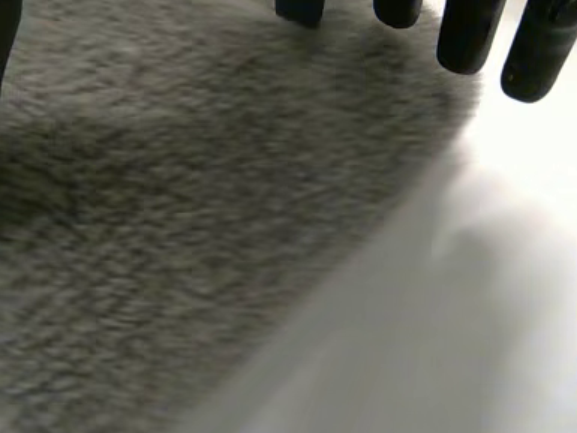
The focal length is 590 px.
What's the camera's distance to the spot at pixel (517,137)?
0.391m, roughly.
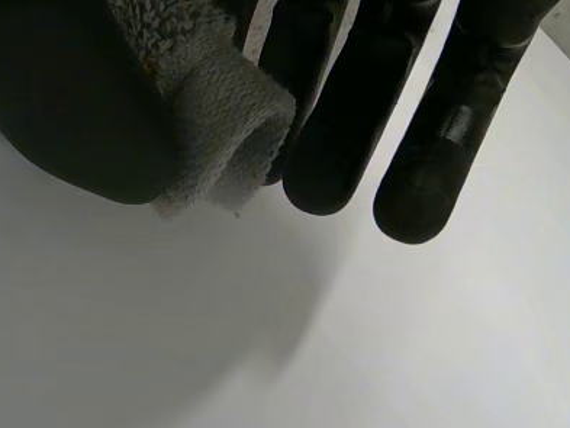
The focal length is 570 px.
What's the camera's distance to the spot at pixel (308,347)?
0.163m, roughly.
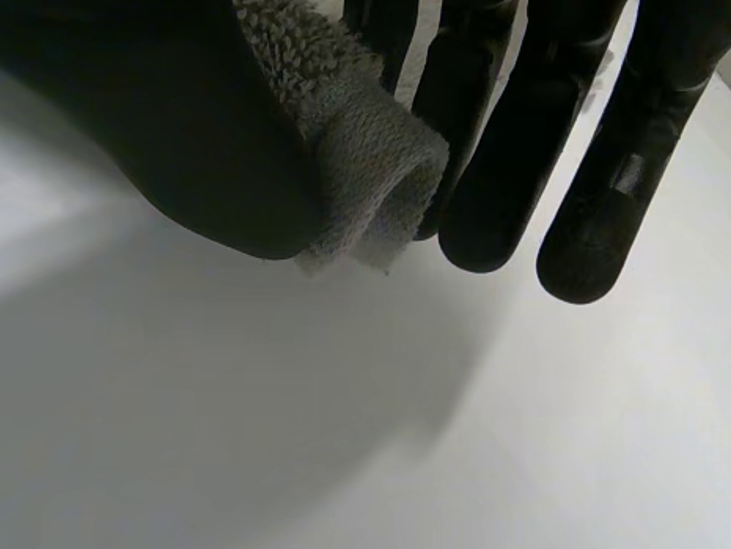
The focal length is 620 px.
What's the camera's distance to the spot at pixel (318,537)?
0.129m, roughly.
